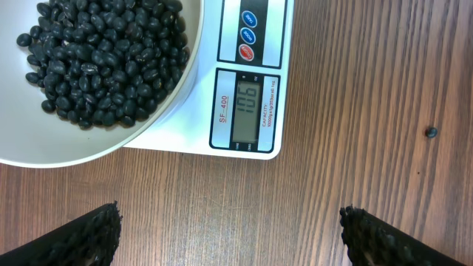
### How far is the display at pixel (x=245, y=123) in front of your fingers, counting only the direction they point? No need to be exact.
~12 centimeters

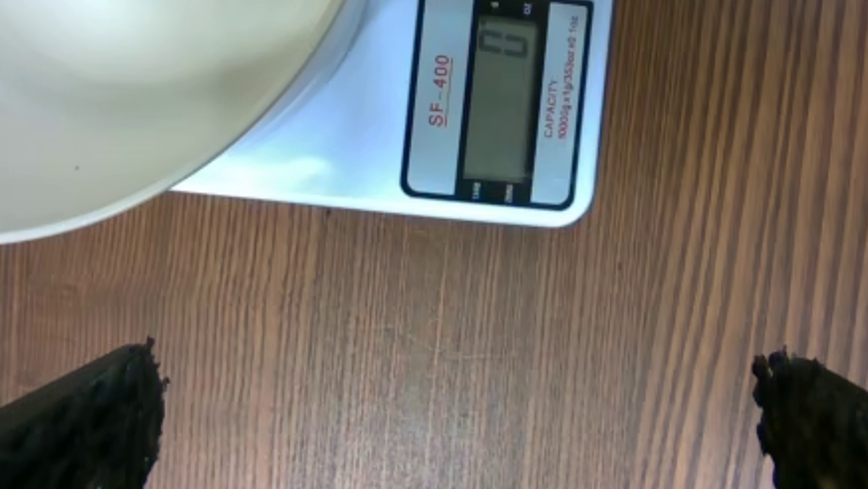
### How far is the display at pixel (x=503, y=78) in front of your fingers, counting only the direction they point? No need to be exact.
~12 centimeters

